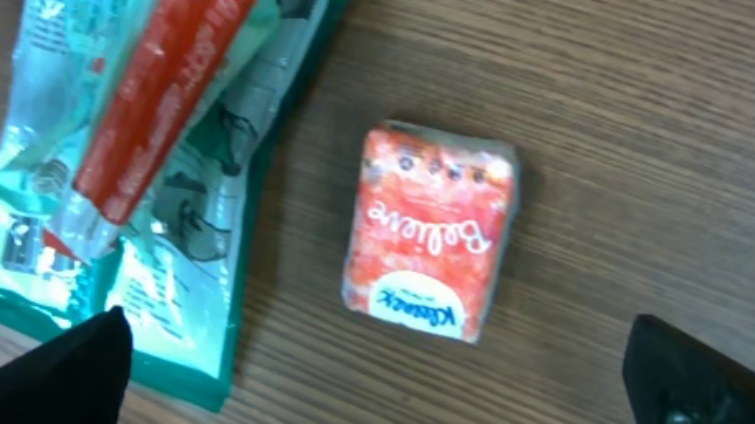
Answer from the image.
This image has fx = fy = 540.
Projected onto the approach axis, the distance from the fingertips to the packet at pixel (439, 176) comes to 0.092 m.
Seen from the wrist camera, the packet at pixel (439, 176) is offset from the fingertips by 0.021 m to the right.
